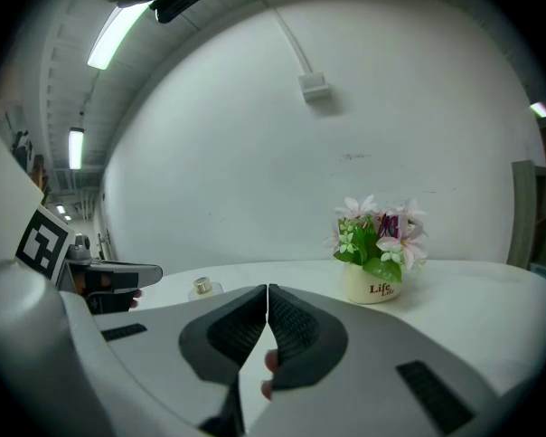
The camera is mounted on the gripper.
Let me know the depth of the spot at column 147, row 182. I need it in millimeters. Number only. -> 739
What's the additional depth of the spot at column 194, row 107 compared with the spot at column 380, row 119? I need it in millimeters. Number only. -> 218
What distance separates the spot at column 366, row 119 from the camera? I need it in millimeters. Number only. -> 319
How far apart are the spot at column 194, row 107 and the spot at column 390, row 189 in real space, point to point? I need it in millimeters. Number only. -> 911
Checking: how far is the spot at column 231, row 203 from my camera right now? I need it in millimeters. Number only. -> 512
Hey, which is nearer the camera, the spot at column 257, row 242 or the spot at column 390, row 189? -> spot at column 390, row 189
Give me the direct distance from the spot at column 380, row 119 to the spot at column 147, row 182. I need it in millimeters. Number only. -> 1288
